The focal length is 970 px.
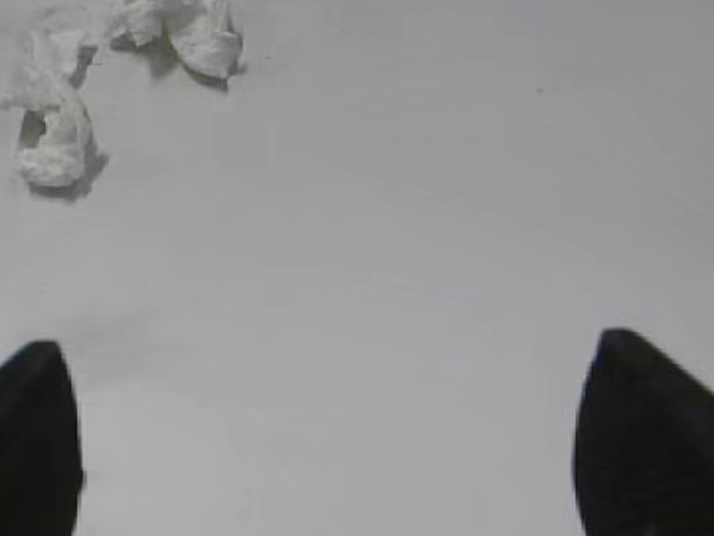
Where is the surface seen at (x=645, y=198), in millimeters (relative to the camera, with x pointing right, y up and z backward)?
(126, 31, -427)

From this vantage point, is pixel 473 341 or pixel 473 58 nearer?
pixel 473 341

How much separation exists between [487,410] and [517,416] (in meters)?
0.011

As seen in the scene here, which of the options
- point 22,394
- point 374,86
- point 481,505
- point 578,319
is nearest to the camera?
point 22,394

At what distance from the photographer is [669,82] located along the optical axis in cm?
47.0

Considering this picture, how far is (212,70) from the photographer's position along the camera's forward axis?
46.1cm

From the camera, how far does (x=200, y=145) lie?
438 millimetres

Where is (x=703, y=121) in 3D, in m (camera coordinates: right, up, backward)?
(0.162, 0.069, -0.455)

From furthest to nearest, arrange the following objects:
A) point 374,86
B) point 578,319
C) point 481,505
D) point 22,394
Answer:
point 374,86 > point 578,319 > point 481,505 > point 22,394

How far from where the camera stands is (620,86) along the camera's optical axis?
467 millimetres

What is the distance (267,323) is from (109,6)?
207 millimetres

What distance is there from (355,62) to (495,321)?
0.159 meters

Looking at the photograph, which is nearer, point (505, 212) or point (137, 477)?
point (137, 477)

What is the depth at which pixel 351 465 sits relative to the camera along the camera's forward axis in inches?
13.81

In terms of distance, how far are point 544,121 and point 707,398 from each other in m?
0.362

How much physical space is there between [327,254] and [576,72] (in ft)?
0.539

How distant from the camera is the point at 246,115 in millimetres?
449

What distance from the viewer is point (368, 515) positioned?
340mm

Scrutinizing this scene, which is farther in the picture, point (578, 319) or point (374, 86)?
point (374, 86)

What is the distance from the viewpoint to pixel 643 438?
0.334 ft

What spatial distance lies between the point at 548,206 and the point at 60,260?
0.683 feet

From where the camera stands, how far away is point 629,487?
0.350 feet

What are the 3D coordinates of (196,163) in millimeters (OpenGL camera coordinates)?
(-72, 47, -432)
